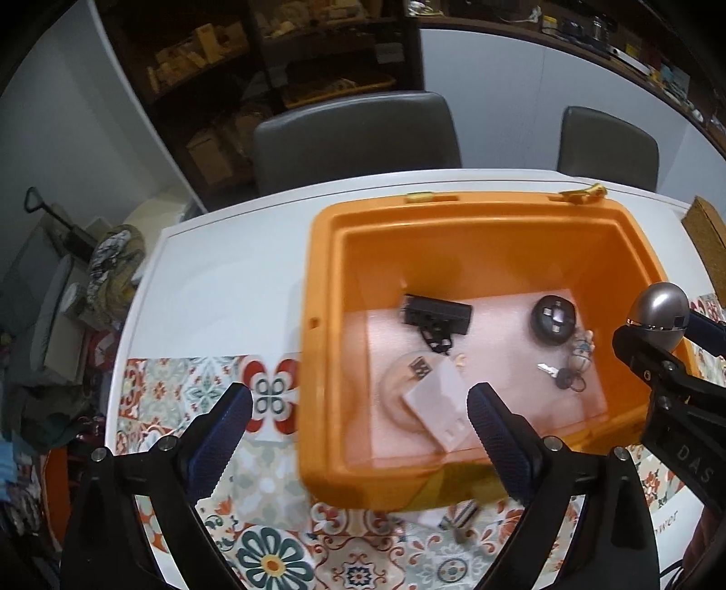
Looking at this photo, what's the depth of the open orange bin near (322, 294)?
A) 0.161 m B) 0.288 m
A

The point at (390, 394): how much farther than the point at (317, 290)?
A) 0.115 m B) 0.068 m
B

The open orange bin near (322, 294) is how far from the patterned cloth near (181, 395)?
A) 0.568 m B) 0.139 m C) 0.281 m D) 0.069 m
C

